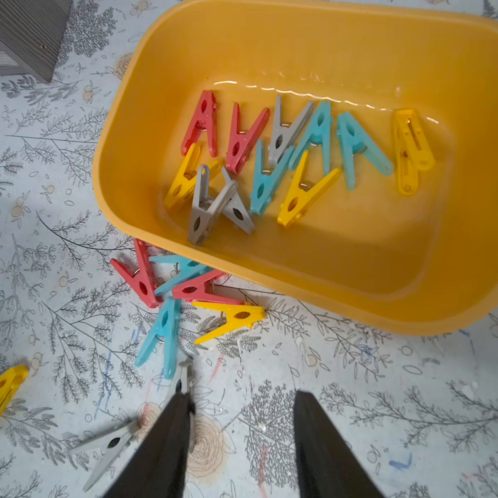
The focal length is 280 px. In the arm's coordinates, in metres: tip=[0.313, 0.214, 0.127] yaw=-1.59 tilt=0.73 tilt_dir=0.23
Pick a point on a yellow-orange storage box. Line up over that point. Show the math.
Yellow-orange storage box: pixel (493, 55)
Where the gripper would land: (277, 363)
Error right in the picture ≈ 0.128 m
Error up in the picture ≈ 0.157 m
Picture right, in the arm's axes = (cos(yaw), sin(yaw)) = (cos(-1.59), sin(-1.59)) = (-0.019, -1.000)
Picture up, in the arm's axes = (-sin(yaw), cos(yaw)) = (1.000, -0.019)
Move = error right · picture right + error up · picture up = 0.128 · (-0.019, -1.000) + 0.157 · (1.000, -0.019) = (0.155, -0.131) m
Goal = tip + move = (0.313, 0.214) + (0.155, -0.131) = (0.468, 0.083) m
Length of the move = √(0.155² + (-0.131)²) = 0.203 m
Lined up already (within 0.02 m)? 0.203 ≥ 0.02, so no
